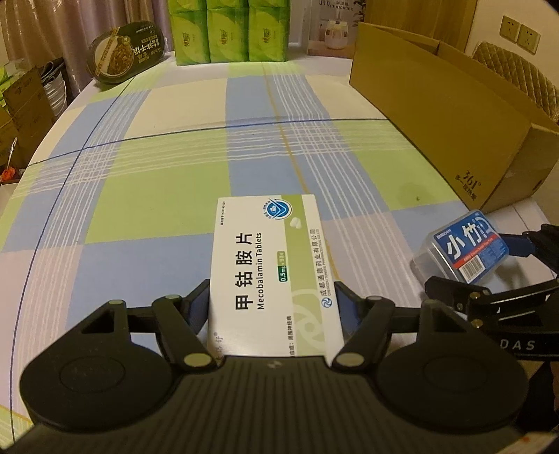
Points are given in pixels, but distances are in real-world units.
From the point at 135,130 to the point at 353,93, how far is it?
359mm

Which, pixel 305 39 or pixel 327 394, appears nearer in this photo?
pixel 327 394

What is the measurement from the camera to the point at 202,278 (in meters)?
0.19

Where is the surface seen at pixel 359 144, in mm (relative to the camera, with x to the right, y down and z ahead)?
(106, -99, 307)

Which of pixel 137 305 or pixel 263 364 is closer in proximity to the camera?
pixel 263 364

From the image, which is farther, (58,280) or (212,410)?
(58,280)

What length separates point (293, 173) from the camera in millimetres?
266

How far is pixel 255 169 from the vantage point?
26.7cm

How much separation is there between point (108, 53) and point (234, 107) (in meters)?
0.35

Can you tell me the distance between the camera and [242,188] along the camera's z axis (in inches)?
9.83

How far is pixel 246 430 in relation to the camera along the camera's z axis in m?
0.04

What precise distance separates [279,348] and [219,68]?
526 mm

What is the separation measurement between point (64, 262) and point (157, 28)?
58.5 cm

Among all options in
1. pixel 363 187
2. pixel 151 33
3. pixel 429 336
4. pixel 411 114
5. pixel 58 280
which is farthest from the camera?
pixel 151 33

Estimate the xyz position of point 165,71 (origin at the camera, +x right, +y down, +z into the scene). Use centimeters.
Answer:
(-23.7, -32.9, 46.3)

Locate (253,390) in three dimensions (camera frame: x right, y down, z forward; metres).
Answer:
(-0.005, 0.038, 0.051)

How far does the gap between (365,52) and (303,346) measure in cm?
43.2

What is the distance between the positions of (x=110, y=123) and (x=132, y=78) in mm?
213

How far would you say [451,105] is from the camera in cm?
22.5

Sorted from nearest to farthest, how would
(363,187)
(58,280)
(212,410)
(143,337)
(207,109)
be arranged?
(212,410) → (143,337) → (58,280) → (363,187) → (207,109)

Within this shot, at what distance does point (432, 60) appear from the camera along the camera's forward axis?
0.22 metres

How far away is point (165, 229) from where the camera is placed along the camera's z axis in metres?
0.21

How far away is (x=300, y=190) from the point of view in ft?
0.82
